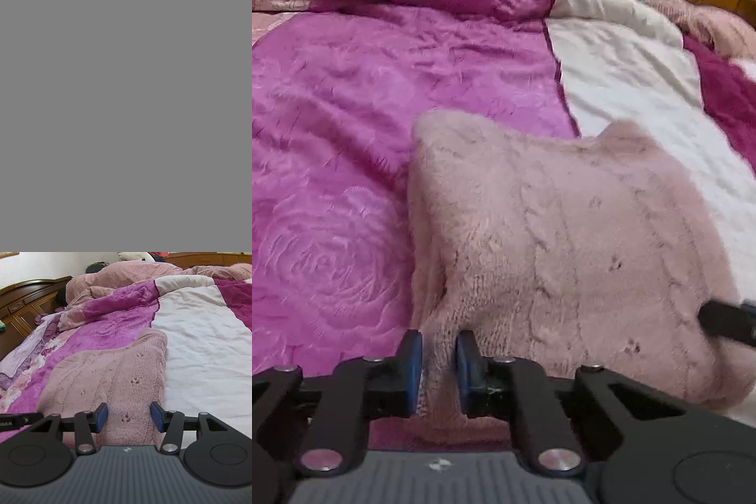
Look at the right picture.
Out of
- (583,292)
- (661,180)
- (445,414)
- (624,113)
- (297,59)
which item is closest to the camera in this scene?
(445,414)

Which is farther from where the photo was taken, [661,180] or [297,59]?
[297,59]

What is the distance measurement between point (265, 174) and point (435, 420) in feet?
0.73

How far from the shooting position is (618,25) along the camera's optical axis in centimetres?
62.3

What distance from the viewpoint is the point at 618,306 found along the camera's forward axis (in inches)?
7.44

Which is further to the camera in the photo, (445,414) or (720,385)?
(720,385)

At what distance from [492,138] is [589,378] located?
193 mm

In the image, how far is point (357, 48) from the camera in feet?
1.42

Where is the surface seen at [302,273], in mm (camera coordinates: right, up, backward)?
(-114, -13, -209)

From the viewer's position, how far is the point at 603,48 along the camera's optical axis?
593 millimetres

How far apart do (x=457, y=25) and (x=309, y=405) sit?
0.59 meters

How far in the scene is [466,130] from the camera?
246 mm

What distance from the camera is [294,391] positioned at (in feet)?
0.26

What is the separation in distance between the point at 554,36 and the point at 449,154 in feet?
1.66

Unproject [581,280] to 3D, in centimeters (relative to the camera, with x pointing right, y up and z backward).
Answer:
(3.7, -1.3, -19.0)

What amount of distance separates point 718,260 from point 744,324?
0.06m

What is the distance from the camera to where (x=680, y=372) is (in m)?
0.18

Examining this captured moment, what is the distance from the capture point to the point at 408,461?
0.06 metres

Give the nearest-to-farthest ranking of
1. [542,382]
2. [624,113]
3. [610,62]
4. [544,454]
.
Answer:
[544,454]
[542,382]
[624,113]
[610,62]

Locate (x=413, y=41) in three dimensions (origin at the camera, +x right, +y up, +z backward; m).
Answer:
(-0.115, 0.287, -0.485)

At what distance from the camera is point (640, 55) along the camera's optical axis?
59.3 centimetres

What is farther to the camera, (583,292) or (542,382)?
(583,292)

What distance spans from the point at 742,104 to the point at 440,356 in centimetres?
72.0
